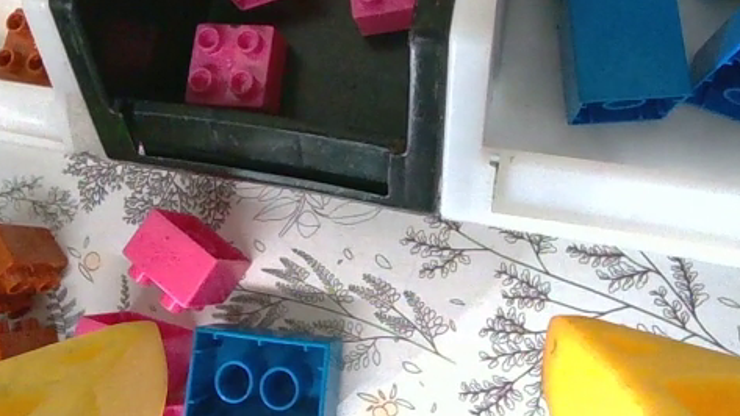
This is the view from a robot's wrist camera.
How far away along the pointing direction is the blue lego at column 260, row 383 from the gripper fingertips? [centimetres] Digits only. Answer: 7.3
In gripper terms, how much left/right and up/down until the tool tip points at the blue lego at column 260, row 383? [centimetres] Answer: left: 2.9, down: 8.9
